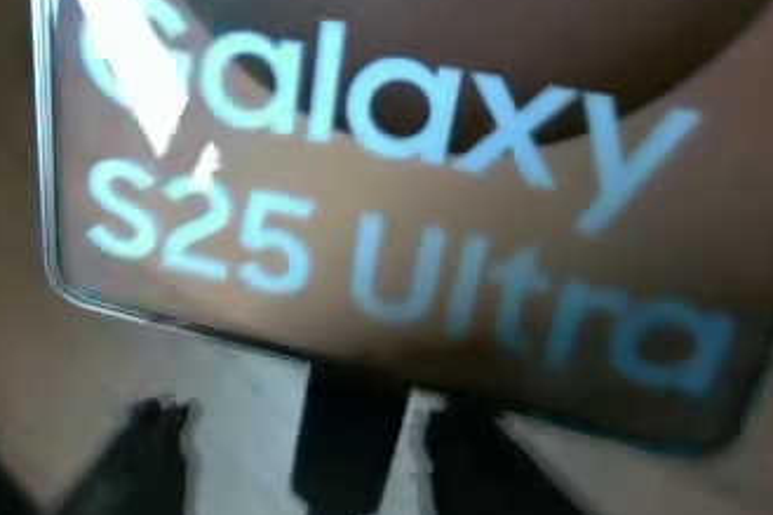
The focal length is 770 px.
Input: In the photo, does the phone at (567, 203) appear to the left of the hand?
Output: no
